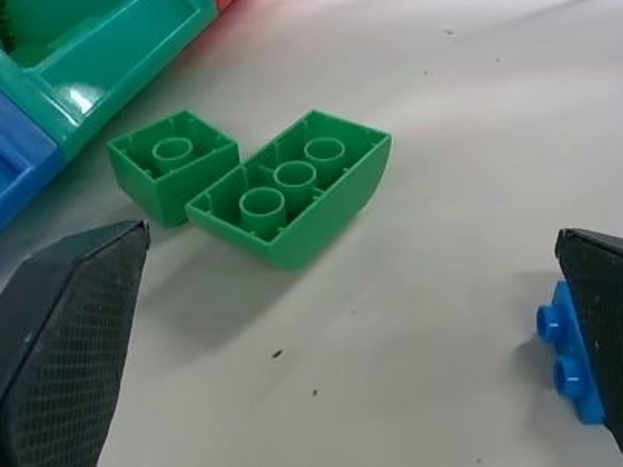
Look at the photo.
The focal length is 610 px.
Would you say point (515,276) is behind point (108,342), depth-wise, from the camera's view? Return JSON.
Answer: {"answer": true}
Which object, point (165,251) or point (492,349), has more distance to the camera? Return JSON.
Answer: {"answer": "point (165,251)"}
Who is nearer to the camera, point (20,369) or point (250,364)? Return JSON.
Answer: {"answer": "point (20,369)"}
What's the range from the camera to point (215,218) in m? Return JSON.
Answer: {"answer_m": 0.167}
